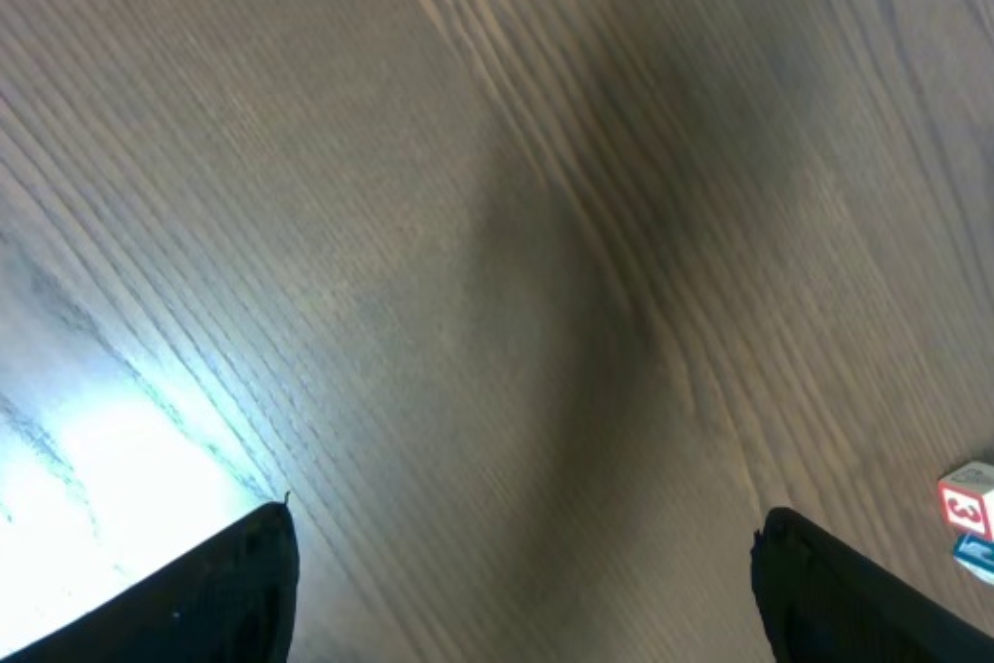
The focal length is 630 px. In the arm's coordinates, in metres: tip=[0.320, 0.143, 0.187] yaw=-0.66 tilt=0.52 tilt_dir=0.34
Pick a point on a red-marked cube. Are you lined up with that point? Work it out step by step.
Red-marked cube: pixel (983, 500)
Where the gripper would land: (396, 379)
Gap right in the picture ≈ 0.322 m
Gap up in the picture ≈ -0.073 m
Picture right, in the arm's axes = (cos(yaw), sin(yaw)) = (cos(-0.66), sin(-0.66)) = (0.790, -0.613)
Picture up, in the arm's axes = (-sin(yaw), cos(yaw)) = (0.613, 0.790)
Move = gap right × picture right + gap up × picture up = 0.322 × (0.790, -0.613) + (-0.073) × (0.613, 0.790) = (0.210, -0.255) m
New position = tip + move = (0.320, 0.143) + (0.210, -0.255) = (0.530, -0.112) m
Distance to move = √(0.210² + (-0.255)²) = 0.330 m
Lined up (within 0.02 m)? 0.330 ≥ 0.02, so no
